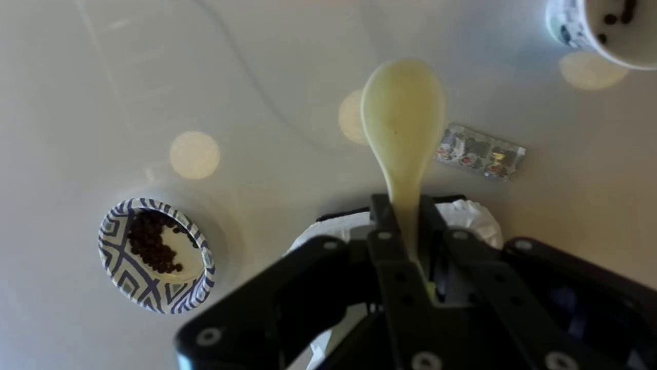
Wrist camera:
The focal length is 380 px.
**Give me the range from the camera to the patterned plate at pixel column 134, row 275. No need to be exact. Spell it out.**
forty-seven centimetres

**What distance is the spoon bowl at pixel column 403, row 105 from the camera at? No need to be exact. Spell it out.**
sixteen centimetres

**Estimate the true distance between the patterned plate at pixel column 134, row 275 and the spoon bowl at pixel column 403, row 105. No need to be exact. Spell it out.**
forty-four centimetres

